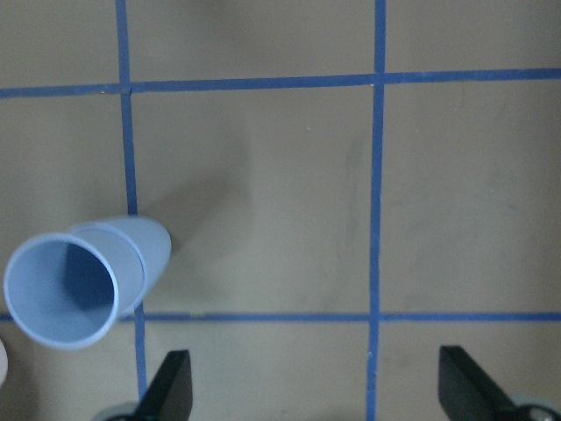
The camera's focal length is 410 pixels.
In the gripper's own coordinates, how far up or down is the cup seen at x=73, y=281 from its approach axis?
It's 0.8 in down in the gripper's frame.

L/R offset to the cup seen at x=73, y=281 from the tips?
Around 7.3 in to the left.

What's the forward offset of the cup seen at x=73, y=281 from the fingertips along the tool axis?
The cup seen at x=73, y=281: 6.9 in.

